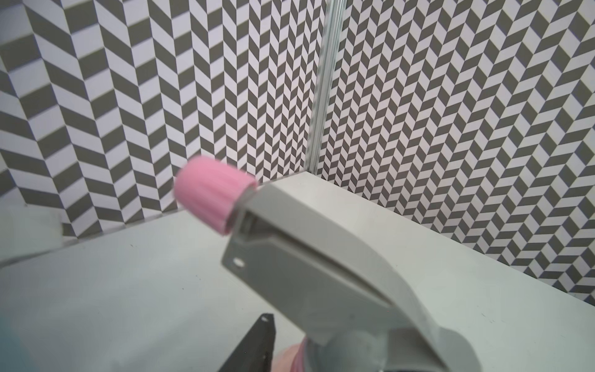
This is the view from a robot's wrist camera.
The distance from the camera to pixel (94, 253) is 0.257 m.
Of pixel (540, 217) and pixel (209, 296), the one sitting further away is pixel (540, 217).
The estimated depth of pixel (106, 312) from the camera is 0.200 m.
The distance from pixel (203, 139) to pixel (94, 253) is 0.216 m.
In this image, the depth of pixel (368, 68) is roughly 0.505 m.
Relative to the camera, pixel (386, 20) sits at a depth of 0.455 m.
